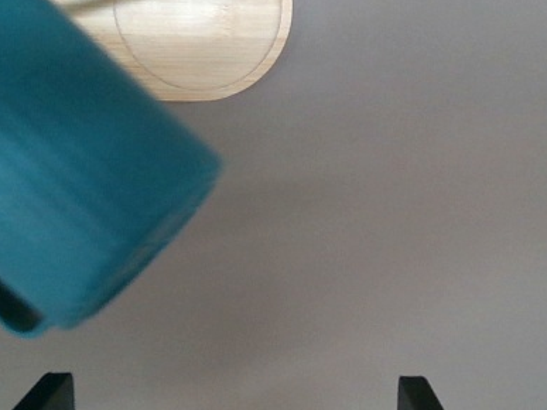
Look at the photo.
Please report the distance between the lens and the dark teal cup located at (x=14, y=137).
14.6 centimetres
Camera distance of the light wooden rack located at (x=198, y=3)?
38.5 centimetres
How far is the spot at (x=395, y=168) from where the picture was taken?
46.8 centimetres
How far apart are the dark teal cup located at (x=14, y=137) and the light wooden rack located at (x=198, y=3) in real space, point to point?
27.1 centimetres
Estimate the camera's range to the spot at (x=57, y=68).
15.6 centimetres
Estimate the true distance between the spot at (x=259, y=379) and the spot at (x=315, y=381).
5.6 centimetres
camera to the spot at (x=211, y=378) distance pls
50.9 centimetres
